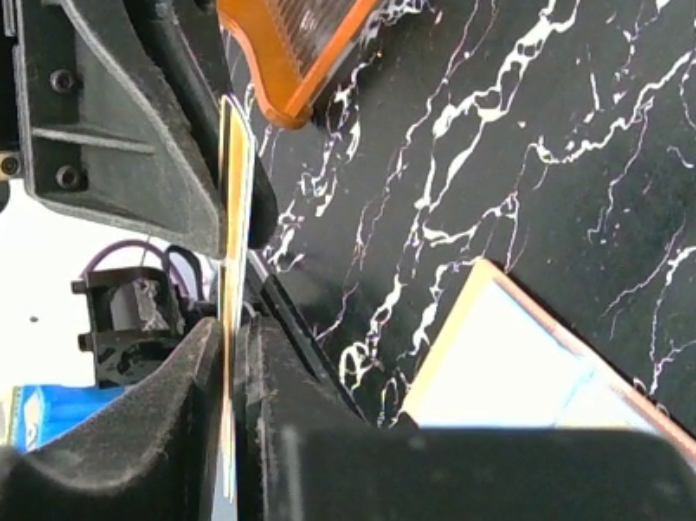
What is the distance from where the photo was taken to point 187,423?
0.295ft

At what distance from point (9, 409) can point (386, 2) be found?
2.878 ft

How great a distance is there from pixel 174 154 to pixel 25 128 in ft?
0.196

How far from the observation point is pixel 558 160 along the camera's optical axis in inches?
13.05

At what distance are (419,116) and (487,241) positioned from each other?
9.6 centimetres

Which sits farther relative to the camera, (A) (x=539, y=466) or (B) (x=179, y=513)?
(B) (x=179, y=513)

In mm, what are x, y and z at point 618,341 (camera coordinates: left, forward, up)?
(-113, 301, -34)

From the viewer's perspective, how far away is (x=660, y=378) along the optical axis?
286mm

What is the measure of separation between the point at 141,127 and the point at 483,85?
0.239 m

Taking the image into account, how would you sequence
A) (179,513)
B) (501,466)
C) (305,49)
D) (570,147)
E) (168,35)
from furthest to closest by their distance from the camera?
(305,49)
(570,147)
(168,35)
(179,513)
(501,466)

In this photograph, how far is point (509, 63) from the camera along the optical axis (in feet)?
1.176

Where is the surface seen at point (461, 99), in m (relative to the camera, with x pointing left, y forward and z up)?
(-0.062, 0.387, 0.090)

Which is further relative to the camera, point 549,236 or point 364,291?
point 364,291

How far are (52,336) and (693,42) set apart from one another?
0.401 m

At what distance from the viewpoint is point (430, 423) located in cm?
38.1

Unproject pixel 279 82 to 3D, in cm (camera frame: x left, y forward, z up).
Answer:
(5.2, 50.9, 13.4)

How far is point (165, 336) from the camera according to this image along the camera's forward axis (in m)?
0.477

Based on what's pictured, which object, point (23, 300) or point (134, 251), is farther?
point (134, 251)

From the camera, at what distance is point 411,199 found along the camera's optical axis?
1.367 ft

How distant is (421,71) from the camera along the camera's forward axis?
41.6 centimetres

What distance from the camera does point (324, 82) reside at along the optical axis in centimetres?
48.8

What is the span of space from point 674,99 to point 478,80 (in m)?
0.112

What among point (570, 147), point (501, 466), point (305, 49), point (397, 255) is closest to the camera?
point (501, 466)
